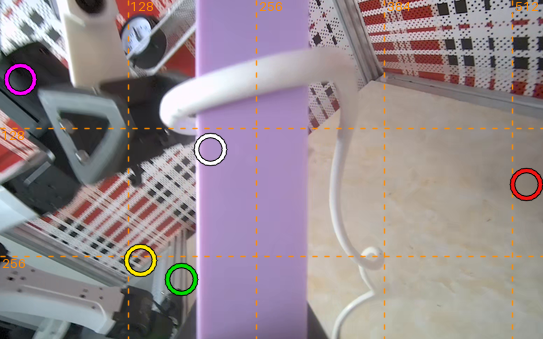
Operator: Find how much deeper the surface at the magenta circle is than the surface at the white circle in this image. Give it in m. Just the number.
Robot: 0.142
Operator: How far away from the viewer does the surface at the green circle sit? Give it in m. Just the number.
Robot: 0.611
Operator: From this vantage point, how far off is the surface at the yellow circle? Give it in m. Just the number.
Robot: 0.766
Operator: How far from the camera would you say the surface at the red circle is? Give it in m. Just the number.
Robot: 0.344
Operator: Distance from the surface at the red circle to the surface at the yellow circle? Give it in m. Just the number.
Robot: 0.938
